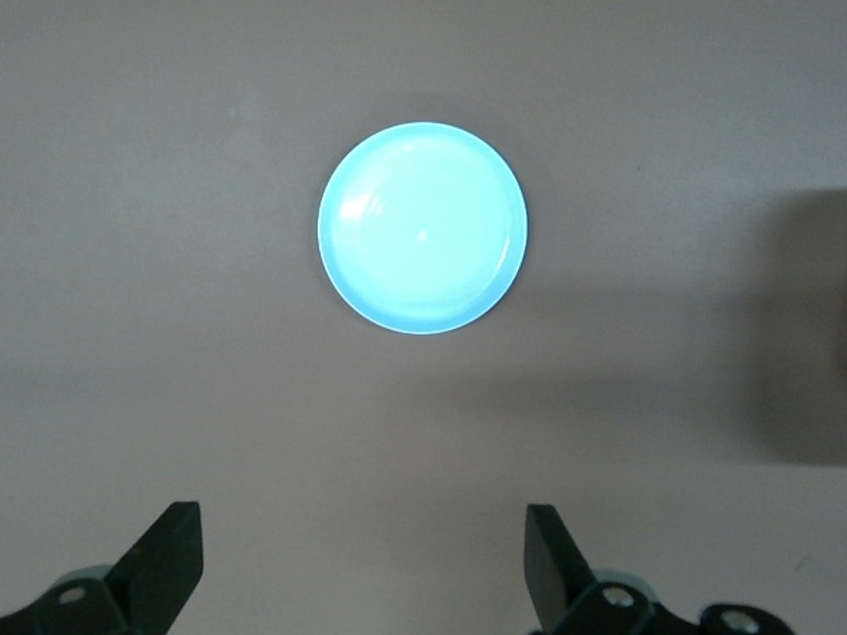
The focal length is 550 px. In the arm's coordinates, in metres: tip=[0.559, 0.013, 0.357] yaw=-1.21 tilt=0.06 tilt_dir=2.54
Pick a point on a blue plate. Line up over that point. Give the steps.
Blue plate: pixel (423, 230)
Spot straight below the gripper: (404, 347)
Offset right in the picture ≈ 0.020 m
Offset up in the picture ≈ 0.109 m
Picture right, in the arm's axes = (cos(yaw), sin(yaw)) = (cos(-1.21), sin(-1.21)) = (0.353, -0.936)
Picture up, in the arm's axes = (-sin(yaw), cos(yaw)) = (0.936, 0.353)
Move = offset right · picture right + offset up · picture up = 0.020 · (0.353, -0.936) + 0.109 · (0.936, 0.353) = (0.109, 0.020) m
Goal = tip + move = (0.559, 0.013) + (0.109, 0.020) = (0.668, 0.033) m
Length of the move = √(0.109² + 0.020²) = 0.111 m
Lined up before the move (within 0.02 m)? 0.111 ≥ 0.02, so no
